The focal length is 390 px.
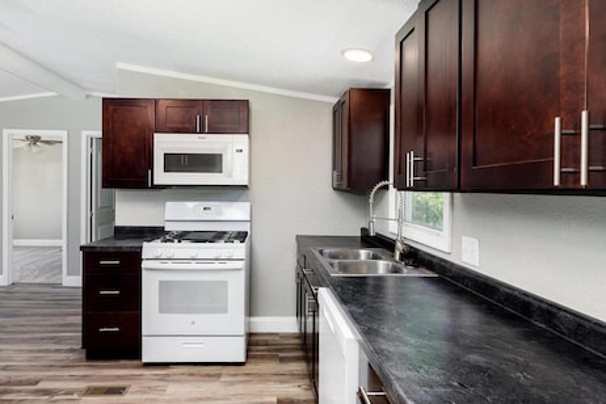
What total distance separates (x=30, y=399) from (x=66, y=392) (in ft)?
0.64

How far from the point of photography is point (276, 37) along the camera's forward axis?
2.25 metres

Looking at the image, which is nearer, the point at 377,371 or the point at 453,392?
the point at 453,392

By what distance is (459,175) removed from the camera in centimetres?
126

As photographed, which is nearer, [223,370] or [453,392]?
[453,392]

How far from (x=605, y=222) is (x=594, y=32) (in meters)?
0.60

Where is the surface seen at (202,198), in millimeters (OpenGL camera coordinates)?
(-927, 35, -3486)

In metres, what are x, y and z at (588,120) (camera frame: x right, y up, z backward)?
(0.51, 0.15, -0.74)

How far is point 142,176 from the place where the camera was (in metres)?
3.12

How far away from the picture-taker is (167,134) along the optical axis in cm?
307

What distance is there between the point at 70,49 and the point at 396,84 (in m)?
2.76

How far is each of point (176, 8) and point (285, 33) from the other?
2.02ft

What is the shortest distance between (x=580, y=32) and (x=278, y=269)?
10.2 feet

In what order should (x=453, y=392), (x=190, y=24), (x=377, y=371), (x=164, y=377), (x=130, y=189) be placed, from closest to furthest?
(x=453, y=392) < (x=377, y=371) < (x=190, y=24) < (x=164, y=377) < (x=130, y=189)

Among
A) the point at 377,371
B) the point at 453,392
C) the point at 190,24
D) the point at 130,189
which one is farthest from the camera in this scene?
the point at 130,189

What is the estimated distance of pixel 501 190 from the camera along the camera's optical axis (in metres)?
1.06

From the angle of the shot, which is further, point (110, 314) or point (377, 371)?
point (110, 314)

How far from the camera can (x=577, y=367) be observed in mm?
1028

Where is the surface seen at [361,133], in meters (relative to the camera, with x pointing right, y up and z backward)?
(0.41, 0.51, -2.85)

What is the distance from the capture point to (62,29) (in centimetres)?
260

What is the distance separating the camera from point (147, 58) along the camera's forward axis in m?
3.05

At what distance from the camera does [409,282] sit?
1857 mm

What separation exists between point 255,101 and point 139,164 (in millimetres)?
1167
